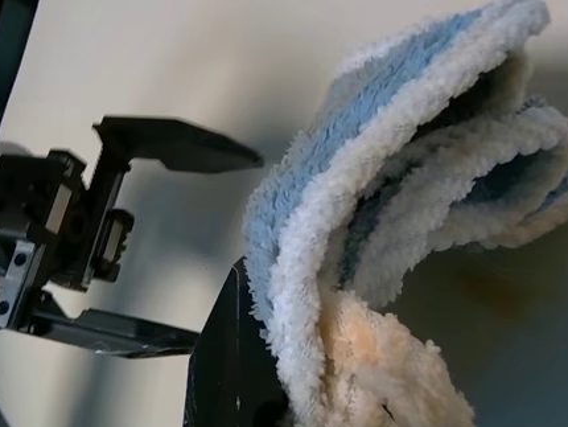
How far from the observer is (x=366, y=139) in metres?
0.092

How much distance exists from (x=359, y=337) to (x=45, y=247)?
16.6cm

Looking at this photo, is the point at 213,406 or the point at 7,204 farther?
the point at 7,204

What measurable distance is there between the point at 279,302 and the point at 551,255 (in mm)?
124

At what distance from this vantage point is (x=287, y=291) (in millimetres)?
87

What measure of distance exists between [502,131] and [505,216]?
1.05 inches

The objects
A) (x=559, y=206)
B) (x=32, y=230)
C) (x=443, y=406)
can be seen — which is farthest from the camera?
(x=32, y=230)

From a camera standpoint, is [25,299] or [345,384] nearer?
[345,384]

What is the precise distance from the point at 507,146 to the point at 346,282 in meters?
0.044

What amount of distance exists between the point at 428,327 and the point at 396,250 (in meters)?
0.104

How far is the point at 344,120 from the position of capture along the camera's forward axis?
0.324ft

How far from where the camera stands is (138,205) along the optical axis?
35.1cm

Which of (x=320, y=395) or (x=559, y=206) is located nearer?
(x=320, y=395)

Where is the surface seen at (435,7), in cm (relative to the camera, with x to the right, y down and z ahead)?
(6.3, -8.7, 22.8)

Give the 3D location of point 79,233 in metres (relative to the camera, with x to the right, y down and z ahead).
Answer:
(-0.093, 0.009, 0.230)

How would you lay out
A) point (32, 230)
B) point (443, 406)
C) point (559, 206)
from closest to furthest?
point (443, 406) < point (559, 206) < point (32, 230)

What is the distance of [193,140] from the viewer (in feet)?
0.723

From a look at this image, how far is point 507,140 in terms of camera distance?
0.361 ft

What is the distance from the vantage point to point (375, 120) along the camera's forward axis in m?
0.092

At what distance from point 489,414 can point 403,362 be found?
0.372 feet

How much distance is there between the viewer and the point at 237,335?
8.8 cm

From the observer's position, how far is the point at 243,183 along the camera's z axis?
28.3cm

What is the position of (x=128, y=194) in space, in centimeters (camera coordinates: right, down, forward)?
(-10.9, -1.3, 36.1)
